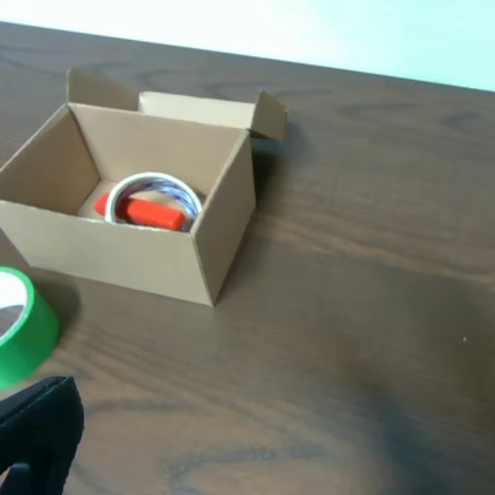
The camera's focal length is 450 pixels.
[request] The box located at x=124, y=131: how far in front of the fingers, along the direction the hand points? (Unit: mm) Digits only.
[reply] 382
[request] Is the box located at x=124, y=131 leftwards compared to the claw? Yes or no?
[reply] Yes.
